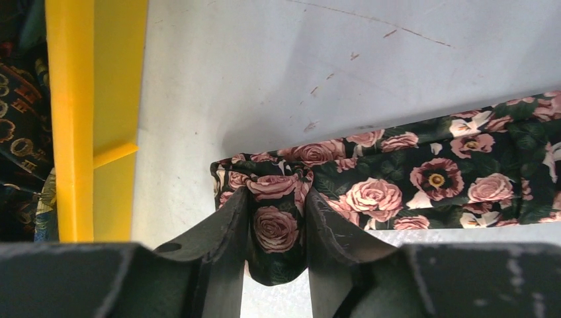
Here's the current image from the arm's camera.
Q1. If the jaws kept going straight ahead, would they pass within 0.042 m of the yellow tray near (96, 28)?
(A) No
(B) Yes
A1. (A)

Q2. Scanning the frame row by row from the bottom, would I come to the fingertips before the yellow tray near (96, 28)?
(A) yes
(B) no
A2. (A)

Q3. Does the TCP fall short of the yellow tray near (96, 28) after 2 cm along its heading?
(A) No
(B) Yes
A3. (B)

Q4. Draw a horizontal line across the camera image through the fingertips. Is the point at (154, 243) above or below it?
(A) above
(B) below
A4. (B)

